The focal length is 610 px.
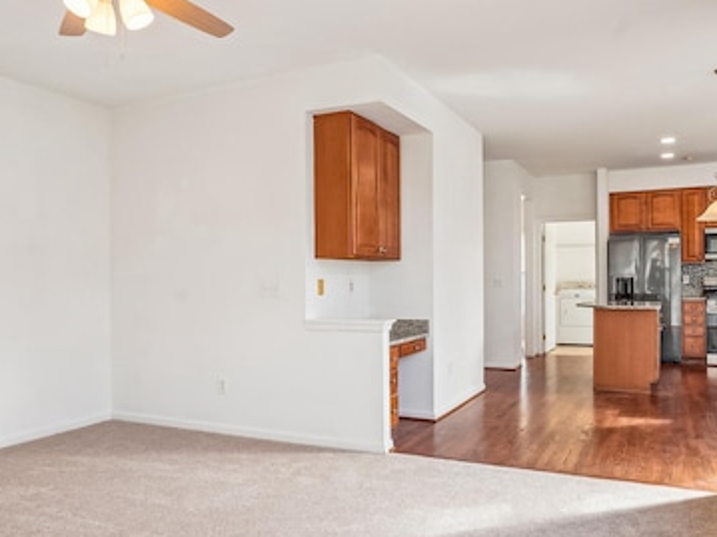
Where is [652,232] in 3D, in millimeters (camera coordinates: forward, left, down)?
(8091, -3911, -472)

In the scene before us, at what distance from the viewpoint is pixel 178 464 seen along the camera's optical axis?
3.86 m

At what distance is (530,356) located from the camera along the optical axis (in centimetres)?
876

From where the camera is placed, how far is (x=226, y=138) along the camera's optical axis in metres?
4.71

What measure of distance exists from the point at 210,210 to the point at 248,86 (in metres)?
0.97

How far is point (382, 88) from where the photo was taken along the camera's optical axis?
4.20 meters

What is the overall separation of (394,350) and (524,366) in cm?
400

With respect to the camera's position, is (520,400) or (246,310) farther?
(520,400)

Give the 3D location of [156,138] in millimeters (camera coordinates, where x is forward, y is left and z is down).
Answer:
(5038, 1638, -1051)

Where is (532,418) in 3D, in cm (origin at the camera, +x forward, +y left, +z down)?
(497, -143, 123)

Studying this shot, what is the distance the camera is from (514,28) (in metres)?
3.69

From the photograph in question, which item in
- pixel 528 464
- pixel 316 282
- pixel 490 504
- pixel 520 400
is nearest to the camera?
pixel 490 504

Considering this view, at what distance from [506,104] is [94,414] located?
14.3 ft

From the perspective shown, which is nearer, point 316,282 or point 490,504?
point 490,504

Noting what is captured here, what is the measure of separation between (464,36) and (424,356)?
8.08ft

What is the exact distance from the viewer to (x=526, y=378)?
6.96 m

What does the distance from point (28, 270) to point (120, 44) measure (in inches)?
73.4

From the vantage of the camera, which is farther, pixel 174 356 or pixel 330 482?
pixel 174 356

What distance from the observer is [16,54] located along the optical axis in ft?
13.3

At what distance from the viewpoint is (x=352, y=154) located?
4385mm

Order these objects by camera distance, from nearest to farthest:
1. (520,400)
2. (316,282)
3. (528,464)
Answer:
(528,464)
(316,282)
(520,400)

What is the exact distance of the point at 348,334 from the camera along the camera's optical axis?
4231mm

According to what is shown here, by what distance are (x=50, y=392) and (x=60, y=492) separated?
1.58 m
